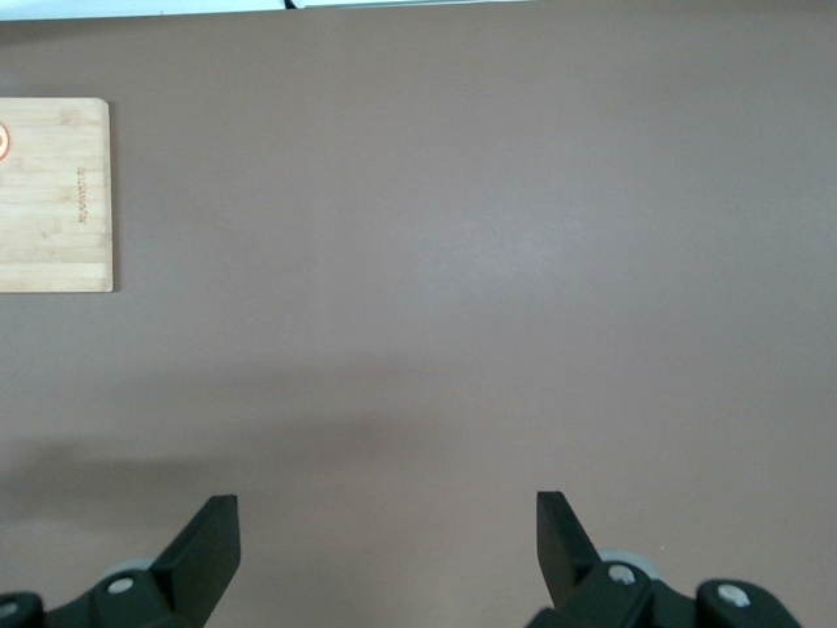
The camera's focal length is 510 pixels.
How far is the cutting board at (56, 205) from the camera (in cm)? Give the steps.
True size: about 23.7 cm
Edges: (56, 98), (56, 291)
Size in pixels = 291 - 98 = 193 px
Distance = focal length * true size / size in pixels = 510 * 23.7 / 193 = 62.6 cm
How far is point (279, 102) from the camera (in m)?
0.630
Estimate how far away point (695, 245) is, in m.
0.633
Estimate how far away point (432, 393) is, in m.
0.644
